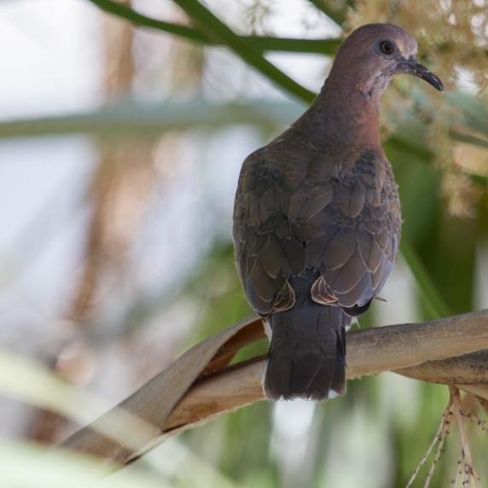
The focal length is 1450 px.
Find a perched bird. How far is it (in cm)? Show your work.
Position in the image: (322, 216)
Opposite edges: (281, 397), (368, 24)
Span in the image = √((368 − 281)² + (397 − 24)²) = 383 px
Real span ≈ 23.5 cm
Depth = focal length × real span ÷ span in the image = 1450 × 23.5 ÷ 383 = 89.0 cm
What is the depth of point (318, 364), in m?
0.773
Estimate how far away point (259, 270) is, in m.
0.848
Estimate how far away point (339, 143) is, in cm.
97.2
